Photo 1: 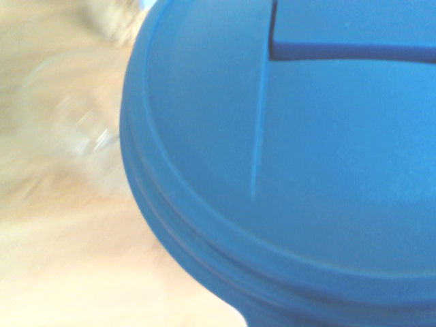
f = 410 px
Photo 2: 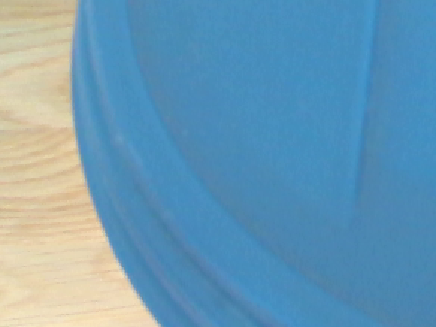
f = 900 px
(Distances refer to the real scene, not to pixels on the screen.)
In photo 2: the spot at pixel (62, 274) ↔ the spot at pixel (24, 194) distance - 3.7 centimetres
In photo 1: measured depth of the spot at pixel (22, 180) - 39.7 centimetres
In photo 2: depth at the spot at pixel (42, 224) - 34.6 centimetres
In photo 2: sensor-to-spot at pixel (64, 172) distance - 35.4 centimetres
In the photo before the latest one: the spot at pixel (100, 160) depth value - 40.8 centimetres
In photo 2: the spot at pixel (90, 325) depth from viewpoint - 32.7 centimetres
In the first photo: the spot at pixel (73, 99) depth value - 43.2 centimetres
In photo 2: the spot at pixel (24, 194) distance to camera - 35.3 centimetres
